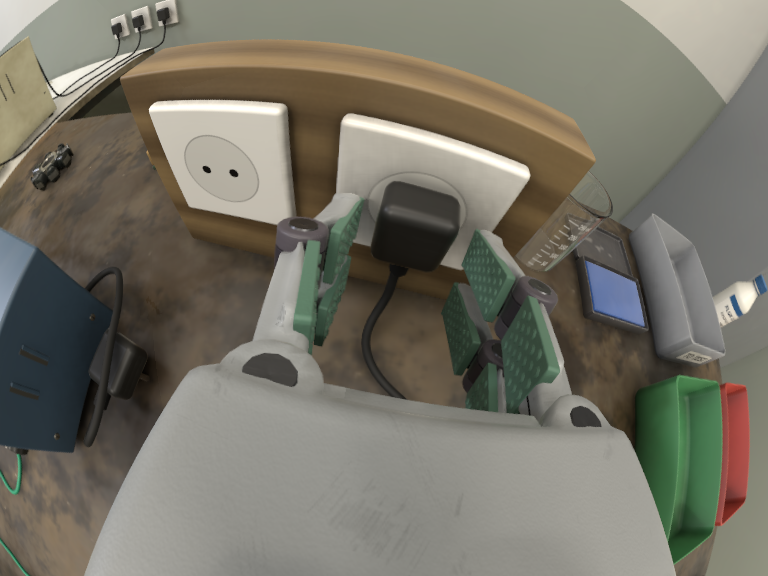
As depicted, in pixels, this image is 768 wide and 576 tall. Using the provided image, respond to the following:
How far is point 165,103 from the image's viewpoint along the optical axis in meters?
0.101

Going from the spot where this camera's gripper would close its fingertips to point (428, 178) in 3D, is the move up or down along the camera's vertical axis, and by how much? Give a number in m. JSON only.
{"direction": "up", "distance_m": 0.043}

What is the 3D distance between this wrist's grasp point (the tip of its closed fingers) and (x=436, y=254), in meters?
0.017

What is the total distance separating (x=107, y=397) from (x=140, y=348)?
0.045 metres

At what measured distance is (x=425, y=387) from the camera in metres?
0.204

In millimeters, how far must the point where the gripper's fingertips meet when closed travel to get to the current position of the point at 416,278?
89

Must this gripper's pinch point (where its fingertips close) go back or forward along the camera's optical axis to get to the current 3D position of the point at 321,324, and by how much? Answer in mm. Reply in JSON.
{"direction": "back", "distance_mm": 20}

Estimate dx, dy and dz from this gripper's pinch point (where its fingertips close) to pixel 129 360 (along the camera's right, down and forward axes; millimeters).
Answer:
(-172, 51, 7)

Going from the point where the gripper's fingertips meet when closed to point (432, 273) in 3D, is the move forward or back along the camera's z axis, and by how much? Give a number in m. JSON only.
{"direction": "forward", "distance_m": 0.078}

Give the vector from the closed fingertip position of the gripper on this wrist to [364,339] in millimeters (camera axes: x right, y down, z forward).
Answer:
(-23, 38, 61)

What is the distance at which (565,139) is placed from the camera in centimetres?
10.0

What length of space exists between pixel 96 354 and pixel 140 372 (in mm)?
36

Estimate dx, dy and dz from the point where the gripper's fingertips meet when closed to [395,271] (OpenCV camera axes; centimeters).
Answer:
(-0.4, -0.4, 3.2)

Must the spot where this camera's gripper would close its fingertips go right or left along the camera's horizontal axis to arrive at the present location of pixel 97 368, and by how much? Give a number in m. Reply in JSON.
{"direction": "left", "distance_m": 0.199}

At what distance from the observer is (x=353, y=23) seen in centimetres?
50.2

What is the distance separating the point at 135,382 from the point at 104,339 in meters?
0.037

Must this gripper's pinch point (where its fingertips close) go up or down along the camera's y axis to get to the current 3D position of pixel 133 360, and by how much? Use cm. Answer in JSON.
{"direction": "down", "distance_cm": 5.2}

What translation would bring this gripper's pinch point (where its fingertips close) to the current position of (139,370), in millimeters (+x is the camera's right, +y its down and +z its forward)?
(-174, 60, 17)

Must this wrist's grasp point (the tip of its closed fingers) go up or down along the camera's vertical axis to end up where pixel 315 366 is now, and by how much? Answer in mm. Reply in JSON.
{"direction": "down", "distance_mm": 17}

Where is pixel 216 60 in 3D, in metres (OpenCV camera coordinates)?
(-0.077, -0.104, 0.092)
